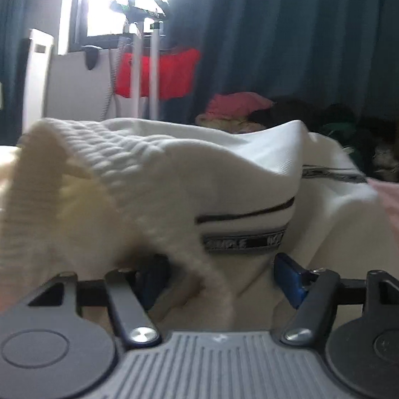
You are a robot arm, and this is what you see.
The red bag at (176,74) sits 0.927m from the camera.
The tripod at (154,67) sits 0.892m from the camera.
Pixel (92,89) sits 1.438m from the camera.
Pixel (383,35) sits 1.047m from the camera.
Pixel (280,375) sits 0.044m from the camera.
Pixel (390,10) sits 0.963m from the camera.
